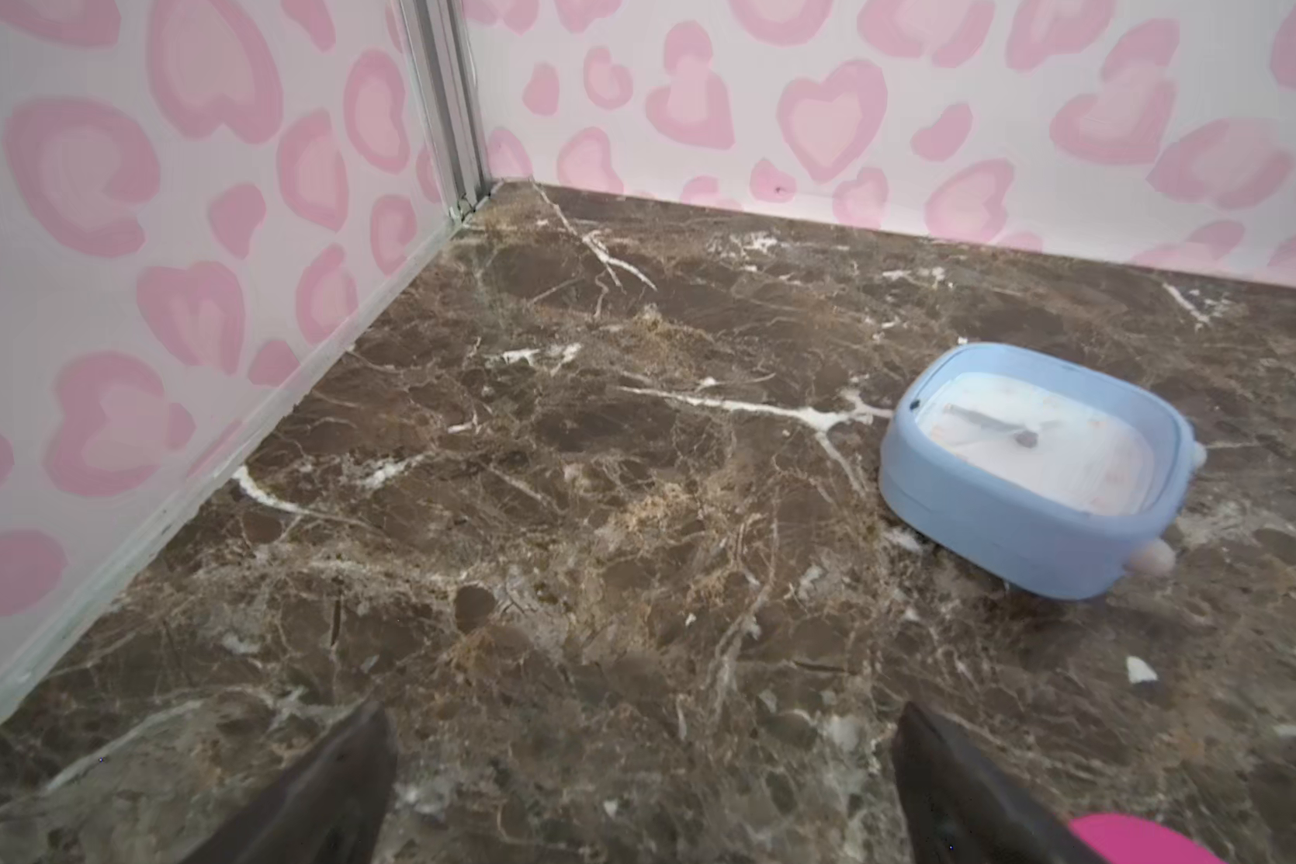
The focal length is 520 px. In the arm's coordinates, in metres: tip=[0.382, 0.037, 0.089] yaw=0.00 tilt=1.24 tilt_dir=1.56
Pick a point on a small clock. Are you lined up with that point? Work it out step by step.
Small clock: pixel (1038, 461)
Going straight down, the gripper lands at: (627, 829)
Gap right in the image ≈ 0.156 m
Gap up in the image ≈ 0.100 m
Image right, in the arm's axes = (cos(yaw), sin(yaw)) = (cos(0.00), sin(0.00)) = (1.000, 0.000)
Image up, in the arm's axes = (-sin(yaw), cos(yaw)) = (0.000, 1.000)
Move = gap right × image right + gap up × image up = 0.156 × (1.000, 0.000) + 0.100 × (0.000, 1.000) = (0.156, 0.100) m
Target = tip + move = (0.382, 0.037) + (0.156, 0.100) = (0.538, 0.137) m
Distance to move = √(0.156² + 0.100²) = 0.185 m
Lined up (within 0.02 m)? 0.185 ≥ 0.02, so no
